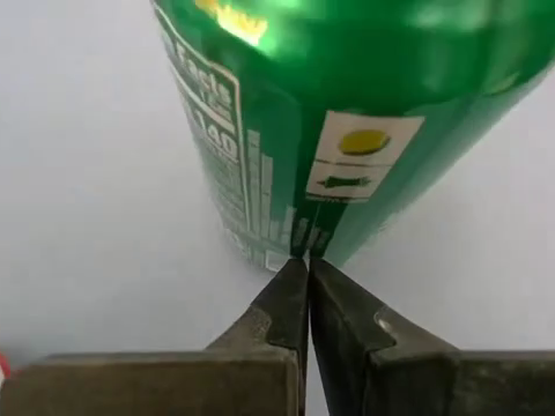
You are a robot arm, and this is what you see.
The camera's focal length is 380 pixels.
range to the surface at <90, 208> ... 13.0 cm.
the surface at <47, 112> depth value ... 14.2 cm.
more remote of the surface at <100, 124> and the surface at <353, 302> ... The surface at <100, 124>.
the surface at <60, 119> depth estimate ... 14.1 cm.
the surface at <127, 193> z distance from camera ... 13.3 cm.
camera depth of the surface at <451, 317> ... 12.4 cm.
